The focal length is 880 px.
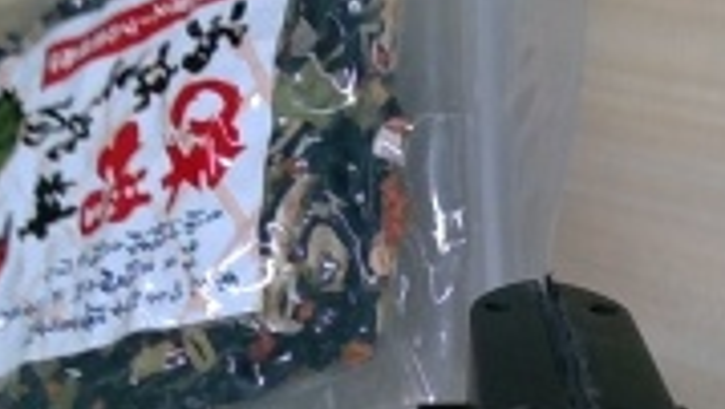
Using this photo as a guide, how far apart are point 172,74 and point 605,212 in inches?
4.27

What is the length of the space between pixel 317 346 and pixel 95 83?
104mm

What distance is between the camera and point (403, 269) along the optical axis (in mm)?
178

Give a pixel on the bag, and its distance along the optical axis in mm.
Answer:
(143,208), 212 mm

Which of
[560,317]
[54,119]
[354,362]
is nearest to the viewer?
[560,317]

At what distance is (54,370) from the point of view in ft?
0.69

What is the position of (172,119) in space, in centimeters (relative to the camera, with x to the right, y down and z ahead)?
(-4.4, -2.0, 21.6)

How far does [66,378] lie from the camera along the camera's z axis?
0.680 feet

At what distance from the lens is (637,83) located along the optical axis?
205mm

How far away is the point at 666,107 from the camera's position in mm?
198

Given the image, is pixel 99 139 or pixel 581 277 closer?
pixel 581 277

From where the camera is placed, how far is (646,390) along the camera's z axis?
83 millimetres

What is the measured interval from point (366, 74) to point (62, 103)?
0.10m

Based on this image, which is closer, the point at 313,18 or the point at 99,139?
the point at 313,18

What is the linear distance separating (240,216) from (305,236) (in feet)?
0.06

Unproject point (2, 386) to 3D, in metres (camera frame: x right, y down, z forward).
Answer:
(-0.085, 0.044, 0.215)

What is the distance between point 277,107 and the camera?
198 mm

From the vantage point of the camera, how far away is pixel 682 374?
6.52 inches
